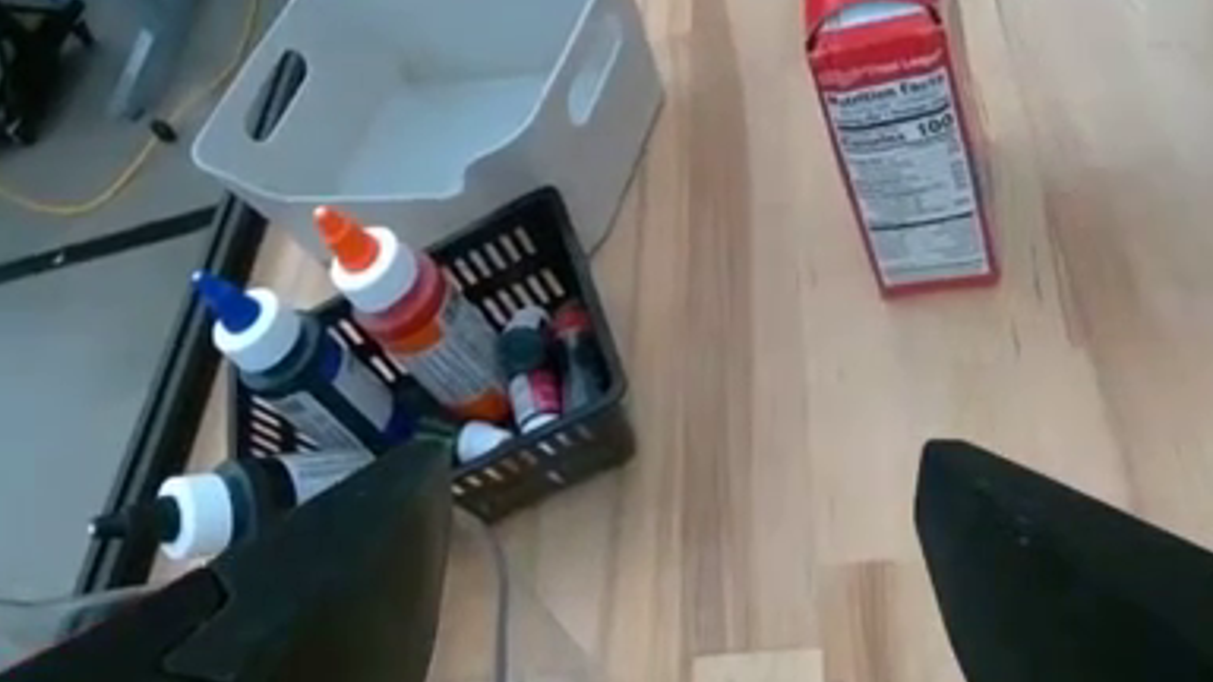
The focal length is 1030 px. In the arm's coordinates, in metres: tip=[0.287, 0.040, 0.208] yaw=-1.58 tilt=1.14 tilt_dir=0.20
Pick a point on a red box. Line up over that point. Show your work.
Red box: at (892, 86)
Spot straight below the gripper: below the picture
Error right in the picture ~ 0.035 m
Error up in the picture ~ 0.183 m
Picture right, in the arm's axes = (cos(yaw), sin(yaw)) = (cos(-1.58), sin(-1.58)) = (-0.009, -1.000)
Picture up, in the arm's axes = (-sin(yaw), cos(yaw)) = (1.000, -0.009)
Move = error right * picture right + error up * picture up = 0.035 * (-0.009, -1.000) + 0.183 * (1.000, -0.009) = (0.183, -0.037) m
Goal = tip + move = (0.287, 0.040) + (0.183, -0.037) = (0.470, 0.003) m
Distance to move = sqrt(0.183**2 + (-0.037)**2) = 0.187 m
Lined up before moving (within 0.02 m)? 0.187 >= 0.02, so no
